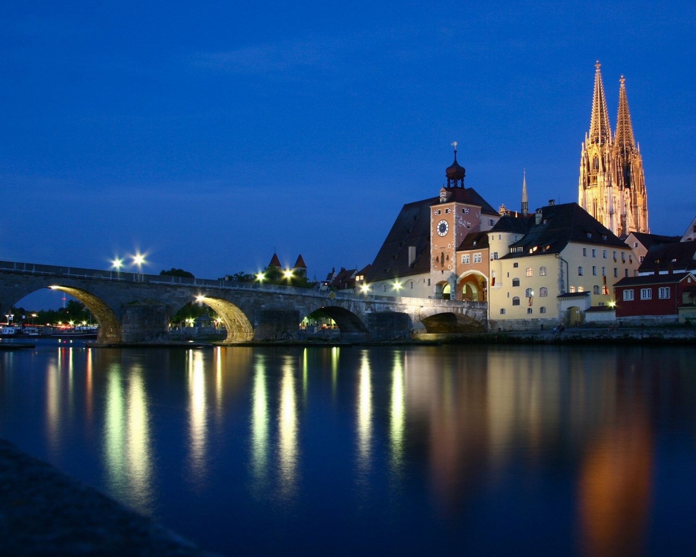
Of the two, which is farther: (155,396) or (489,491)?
(155,396)

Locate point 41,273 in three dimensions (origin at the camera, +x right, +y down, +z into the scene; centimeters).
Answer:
(-1855, -31, 4425)

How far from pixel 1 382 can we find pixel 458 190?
62.5m

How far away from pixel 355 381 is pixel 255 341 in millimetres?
30503

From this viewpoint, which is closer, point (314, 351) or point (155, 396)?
point (155, 396)

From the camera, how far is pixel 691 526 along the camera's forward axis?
673 cm

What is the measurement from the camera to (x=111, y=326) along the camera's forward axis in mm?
48969

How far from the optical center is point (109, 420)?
13.5 metres

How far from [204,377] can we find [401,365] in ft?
36.0

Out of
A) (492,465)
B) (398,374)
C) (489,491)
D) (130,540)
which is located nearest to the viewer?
(130,540)

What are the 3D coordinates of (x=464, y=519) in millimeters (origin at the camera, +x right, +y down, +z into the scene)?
(1091, 2267, 6883)

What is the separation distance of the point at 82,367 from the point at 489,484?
25086mm

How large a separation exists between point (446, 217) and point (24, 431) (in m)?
67.3

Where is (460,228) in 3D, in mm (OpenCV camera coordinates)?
(11758, -5242, 76312)

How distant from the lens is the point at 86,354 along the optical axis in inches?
1672

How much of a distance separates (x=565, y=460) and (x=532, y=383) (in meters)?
13.1

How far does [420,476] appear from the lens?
8.71m

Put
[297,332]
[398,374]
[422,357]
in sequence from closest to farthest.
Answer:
[398,374], [422,357], [297,332]

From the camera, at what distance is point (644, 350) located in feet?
149

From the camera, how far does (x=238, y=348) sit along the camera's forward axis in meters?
51.3

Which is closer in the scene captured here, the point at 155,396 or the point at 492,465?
the point at 492,465

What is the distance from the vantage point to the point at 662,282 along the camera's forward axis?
55.8 meters

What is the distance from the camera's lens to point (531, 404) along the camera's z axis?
16.5 metres
